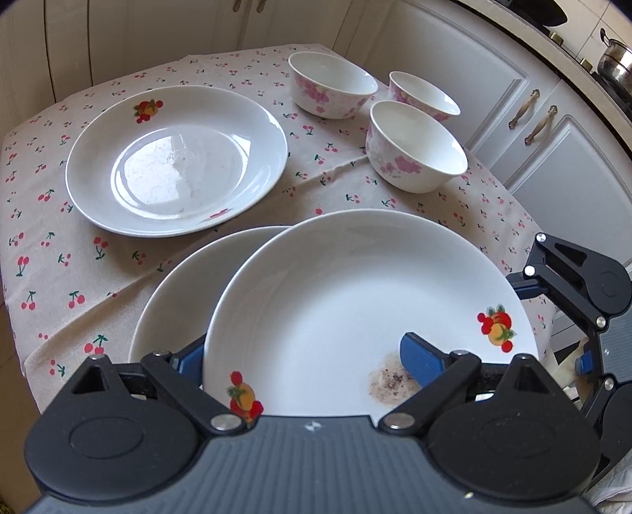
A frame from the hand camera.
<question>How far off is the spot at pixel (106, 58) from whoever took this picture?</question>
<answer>361 millimetres.</answer>
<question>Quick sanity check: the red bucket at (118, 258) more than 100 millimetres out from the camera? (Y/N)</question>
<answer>I can't spot any red bucket.</answer>
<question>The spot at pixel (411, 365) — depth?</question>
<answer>135 millimetres.</answer>
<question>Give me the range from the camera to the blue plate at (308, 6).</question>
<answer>I don't see a blue plate.</answer>
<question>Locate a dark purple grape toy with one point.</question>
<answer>I can't tell, because I don't see any dark purple grape toy.</answer>
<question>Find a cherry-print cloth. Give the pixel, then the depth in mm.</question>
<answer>(70, 253), 158 millimetres</answer>
